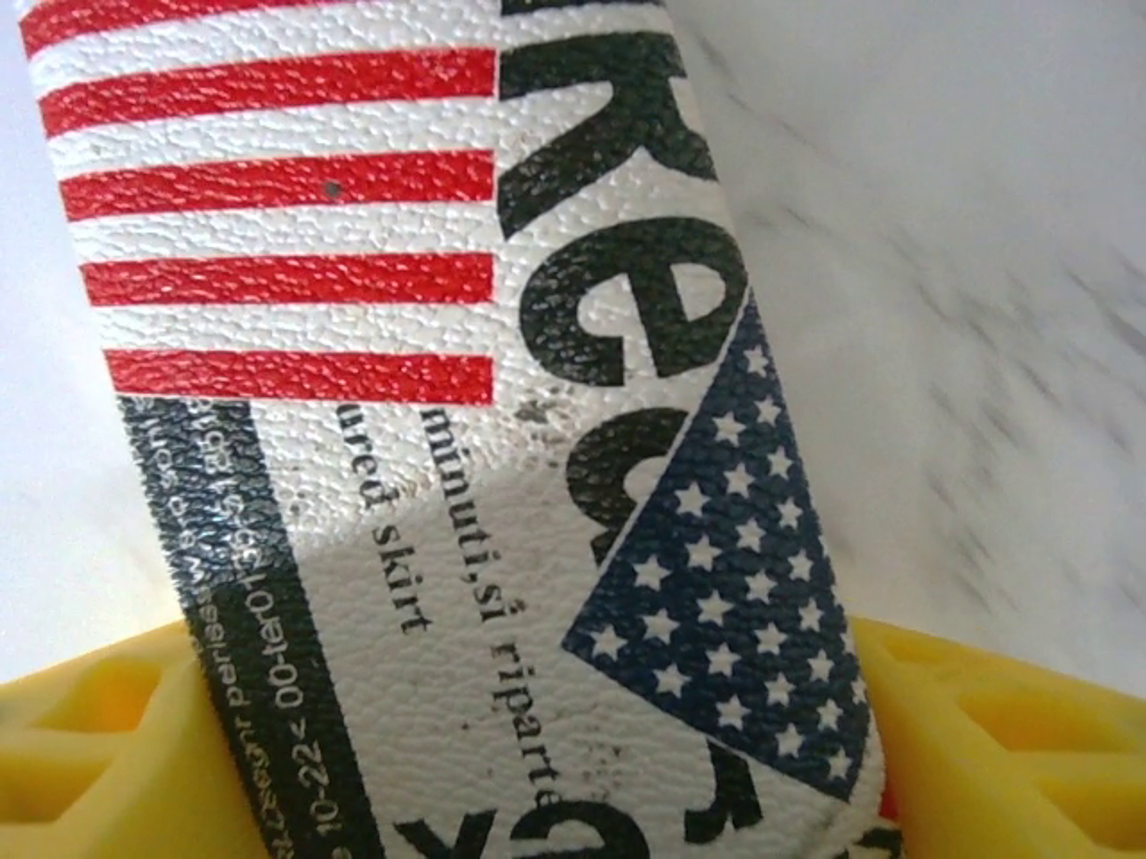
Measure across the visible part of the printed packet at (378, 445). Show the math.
Actual size ≈ 6.0 cm
Edge pixels: (153, 508), (765, 338)
Size in the image = √((765 - 153)² + (508 - 338)²) = 635 px
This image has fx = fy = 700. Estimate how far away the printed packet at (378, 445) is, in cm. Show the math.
Distance from the camera = focal length · actual size / size in the image = 700 · 6.0 / 635 = 6.6 cm
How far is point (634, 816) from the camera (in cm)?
6.5
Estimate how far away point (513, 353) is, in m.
0.065
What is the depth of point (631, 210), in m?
0.065
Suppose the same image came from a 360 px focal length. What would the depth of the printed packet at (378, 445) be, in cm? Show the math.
Distance from the camera = focal length · actual size / size in the image = 360 · 6.0 / 635 = 3.4 cm
